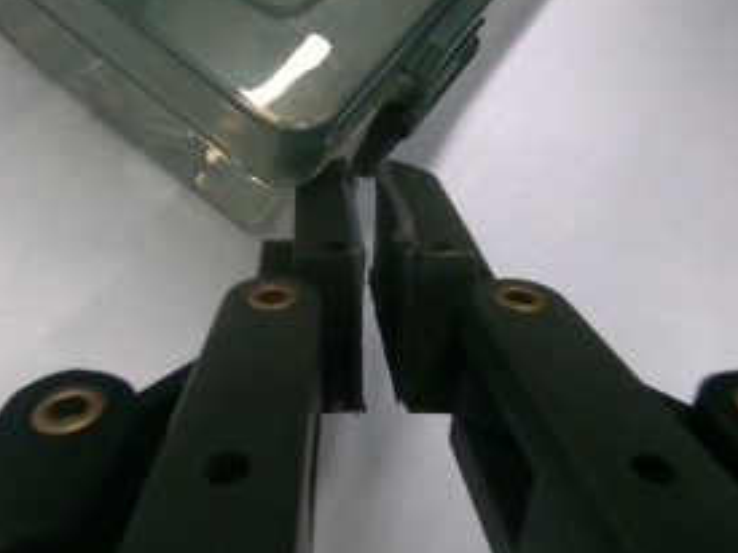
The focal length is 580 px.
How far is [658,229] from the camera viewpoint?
146 mm

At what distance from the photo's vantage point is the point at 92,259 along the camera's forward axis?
10.4 centimetres

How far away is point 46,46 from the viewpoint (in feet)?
0.327

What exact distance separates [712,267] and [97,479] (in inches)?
5.75

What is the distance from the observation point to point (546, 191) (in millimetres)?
139

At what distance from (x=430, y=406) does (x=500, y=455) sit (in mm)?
16

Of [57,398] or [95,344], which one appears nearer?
[57,398]

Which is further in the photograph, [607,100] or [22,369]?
[607,100]

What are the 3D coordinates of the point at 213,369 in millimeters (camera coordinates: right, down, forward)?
(-17, 10, 64)

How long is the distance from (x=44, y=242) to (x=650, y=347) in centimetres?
12.9

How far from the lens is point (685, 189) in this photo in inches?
6.00

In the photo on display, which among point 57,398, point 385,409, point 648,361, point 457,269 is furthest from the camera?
point 648,361

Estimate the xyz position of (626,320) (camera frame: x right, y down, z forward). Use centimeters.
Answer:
(5.8, 1.0, 13.6)

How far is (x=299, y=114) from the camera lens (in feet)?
0.249

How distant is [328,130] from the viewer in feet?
0.257

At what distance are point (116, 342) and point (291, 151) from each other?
0.051 metres

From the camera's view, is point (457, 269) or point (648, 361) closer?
point (457, 269)

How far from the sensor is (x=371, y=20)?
0.275 feet

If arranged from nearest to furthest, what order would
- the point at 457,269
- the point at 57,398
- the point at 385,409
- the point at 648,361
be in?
the point at 57,398 < the point at 457,269 < the point at 385,409 < the point at 648,361

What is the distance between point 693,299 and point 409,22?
10.0 centimetres

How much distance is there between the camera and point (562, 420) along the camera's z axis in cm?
5.9

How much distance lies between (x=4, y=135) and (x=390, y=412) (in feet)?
0.298

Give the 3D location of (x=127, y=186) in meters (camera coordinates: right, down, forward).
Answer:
(-0.047, -0.018, 0.110)
